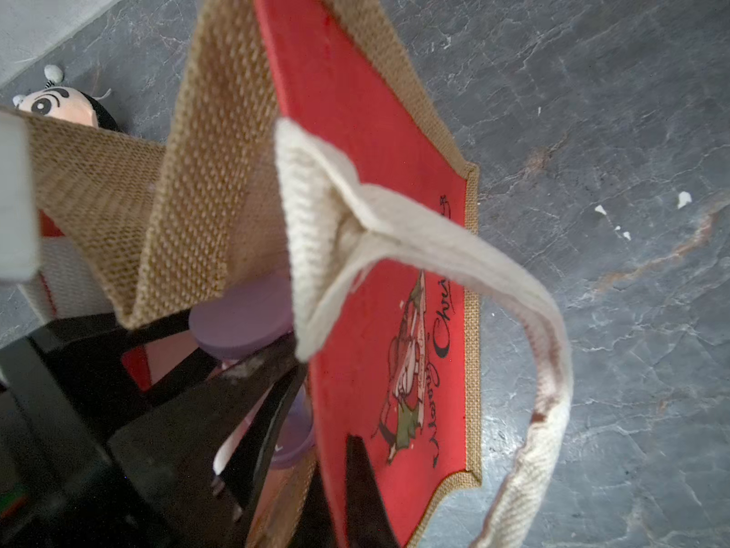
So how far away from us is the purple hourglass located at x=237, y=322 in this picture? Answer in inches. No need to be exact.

Roughly 5 inches from the viewpoint.

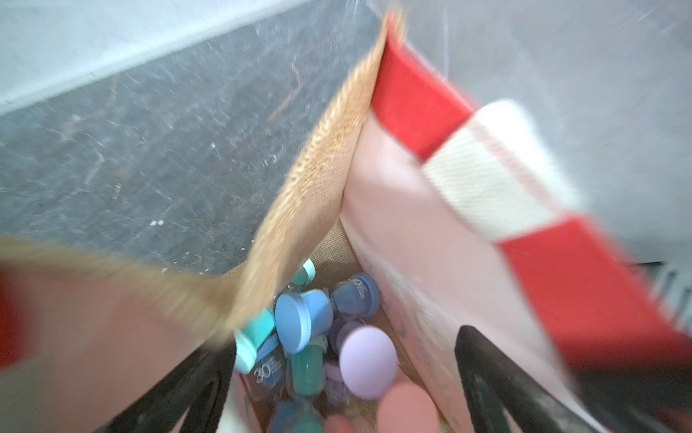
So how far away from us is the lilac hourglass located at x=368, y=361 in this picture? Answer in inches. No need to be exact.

Roughly 7 inches from the viewpoint.

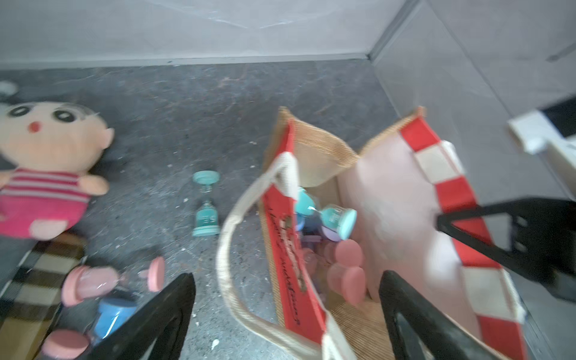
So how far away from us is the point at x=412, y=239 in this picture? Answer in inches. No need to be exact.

Roughly 10 inches from the viewpoint.

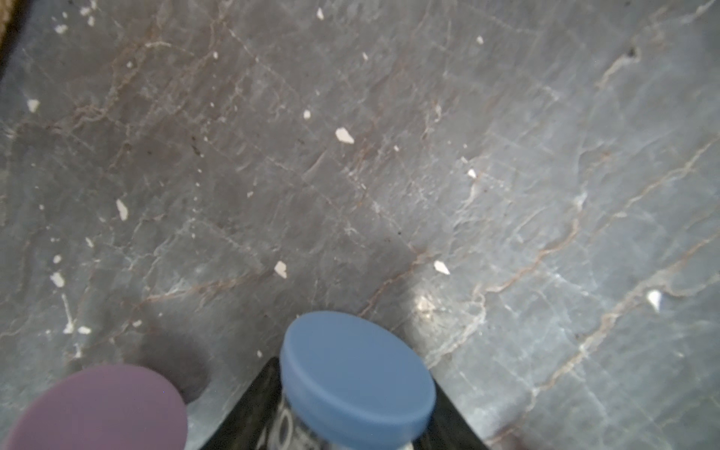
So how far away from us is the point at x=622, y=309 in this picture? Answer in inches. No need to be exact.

Roughly 4 inches from the viewpoint.

